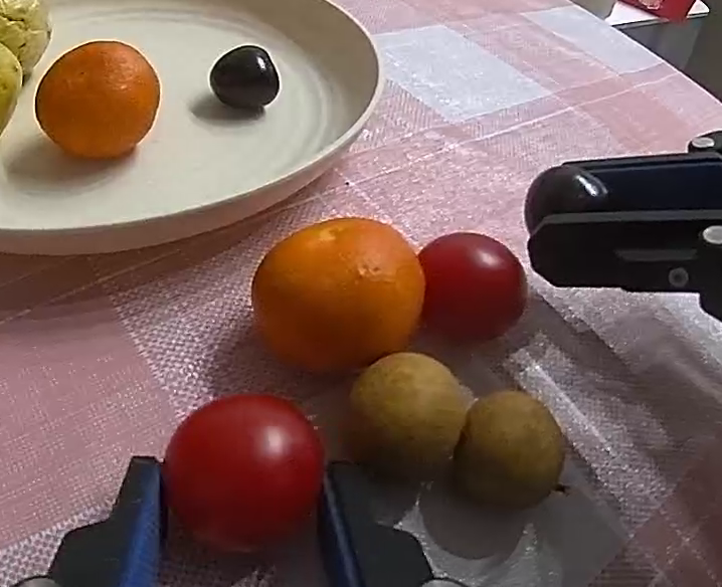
Input: distance camera the dark plum
(in centimetres) Digits only.
Output: 20.8
